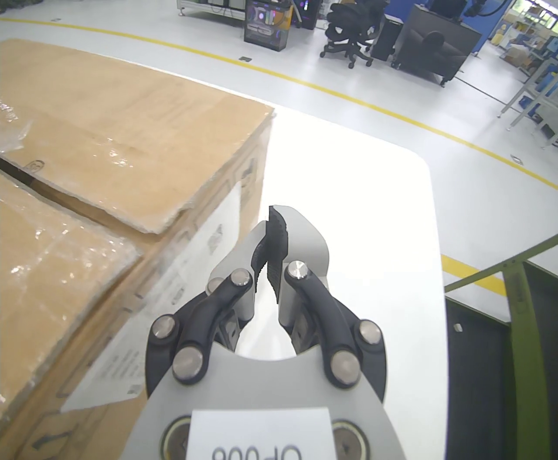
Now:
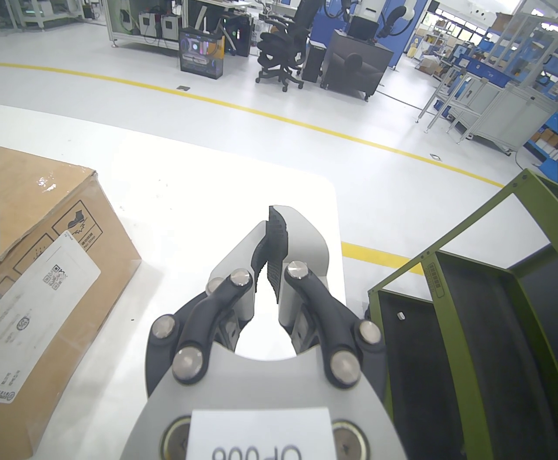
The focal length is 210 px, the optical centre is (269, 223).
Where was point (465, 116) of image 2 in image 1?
[554, 119]
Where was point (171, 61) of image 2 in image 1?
[235, 31]
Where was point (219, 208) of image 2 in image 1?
[299, 167]
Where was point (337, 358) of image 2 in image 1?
on the gripper
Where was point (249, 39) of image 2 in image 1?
[316, 12]
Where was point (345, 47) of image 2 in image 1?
[426, 24]
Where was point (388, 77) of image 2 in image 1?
[469, 63]
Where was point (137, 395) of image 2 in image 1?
hidden
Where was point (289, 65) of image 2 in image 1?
[358, 40]
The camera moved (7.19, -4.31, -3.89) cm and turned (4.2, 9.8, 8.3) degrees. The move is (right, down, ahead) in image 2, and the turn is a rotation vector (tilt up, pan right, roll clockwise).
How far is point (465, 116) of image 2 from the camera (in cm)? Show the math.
In image 1: (554, 119)
Lens distortion: too large to triangulate
Depth ≈ 269.9 cm
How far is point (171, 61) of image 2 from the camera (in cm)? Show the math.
In image 1: (235, 31)
Lens distortion: too large to triangulate
Depth ≈ 254.4 cm
